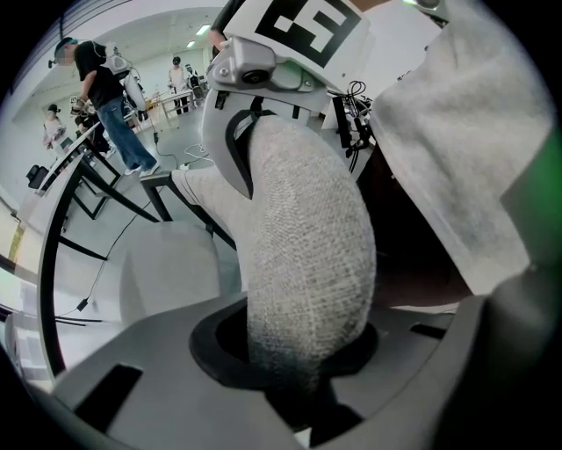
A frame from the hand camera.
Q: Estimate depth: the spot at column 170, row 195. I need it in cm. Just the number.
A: 100.8
